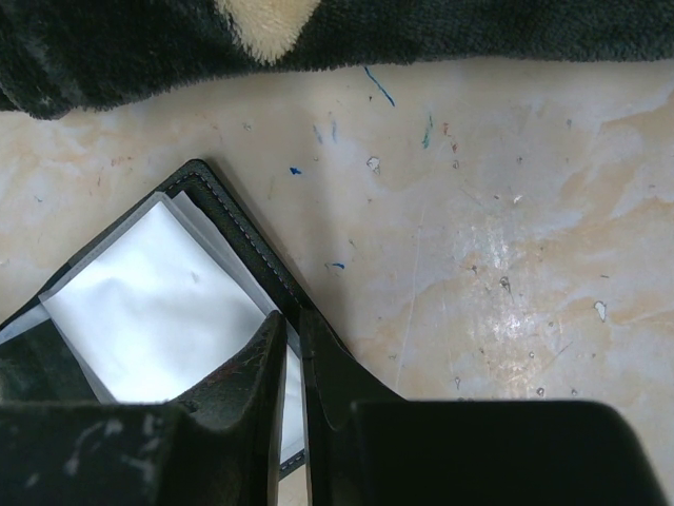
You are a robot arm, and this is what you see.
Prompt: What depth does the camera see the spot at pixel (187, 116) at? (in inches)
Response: Maybe 6 inches.

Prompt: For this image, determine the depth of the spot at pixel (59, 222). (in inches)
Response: Its depth is about 6 inches.

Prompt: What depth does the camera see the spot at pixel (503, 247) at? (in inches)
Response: The depth is 6 inches.

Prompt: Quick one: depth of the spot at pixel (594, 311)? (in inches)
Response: It's roughly 6 inches from the lens.

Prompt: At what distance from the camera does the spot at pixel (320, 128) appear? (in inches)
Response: Around 6 inches.

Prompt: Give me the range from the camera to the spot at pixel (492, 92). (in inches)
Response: About 6 inches.

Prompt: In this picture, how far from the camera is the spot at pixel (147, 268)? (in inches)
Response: It's about 6 inches away.

